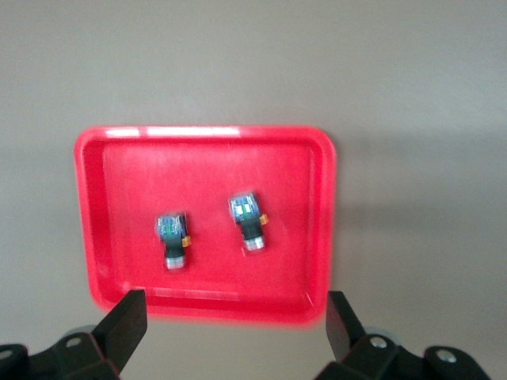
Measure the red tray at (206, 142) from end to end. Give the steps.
Physical size ≈ 33.5 cm
Opposite edges: (82, 226), (333, 226)
Size in pixels = 333 − 82 = 251 px
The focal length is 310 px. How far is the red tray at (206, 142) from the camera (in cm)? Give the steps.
Distance from the camera = focal length × physical size / size in pixels = 310 × 33.5 / 251 = 41.4 cm
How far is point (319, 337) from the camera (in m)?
0.45
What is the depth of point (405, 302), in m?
0.42
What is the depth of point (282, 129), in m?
0.37
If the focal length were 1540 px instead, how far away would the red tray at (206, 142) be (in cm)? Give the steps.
Distance from the camera = focal length × physical size / size in pixels = 1540 × 33.5 / 251 = 205.5 cm
